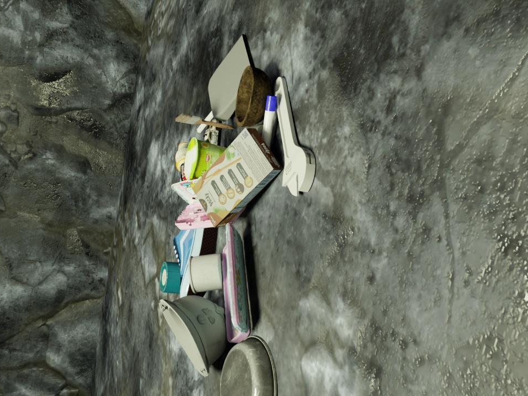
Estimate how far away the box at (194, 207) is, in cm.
112.0
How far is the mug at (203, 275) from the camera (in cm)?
113.7
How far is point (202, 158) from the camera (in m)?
1.118
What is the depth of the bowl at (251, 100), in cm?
101.5
